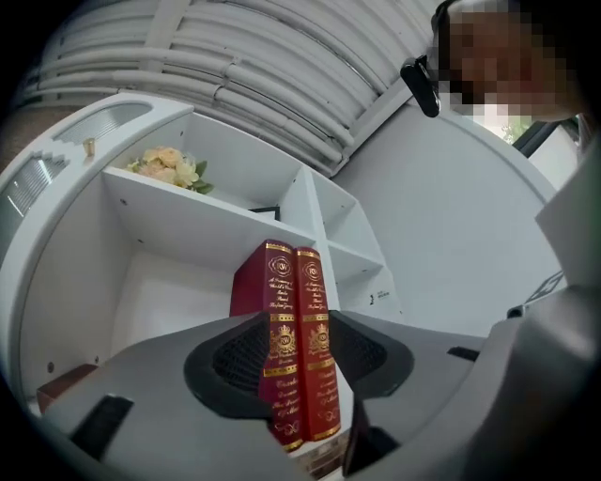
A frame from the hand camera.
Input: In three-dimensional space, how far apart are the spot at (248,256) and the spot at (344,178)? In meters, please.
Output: about 1.233 m
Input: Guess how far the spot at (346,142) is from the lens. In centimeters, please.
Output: about 88.2 cm
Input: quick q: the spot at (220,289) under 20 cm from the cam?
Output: nope
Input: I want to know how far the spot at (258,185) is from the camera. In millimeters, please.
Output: about 492 mm
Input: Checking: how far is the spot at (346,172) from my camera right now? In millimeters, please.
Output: about 1212 mm
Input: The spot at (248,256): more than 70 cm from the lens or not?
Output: nope
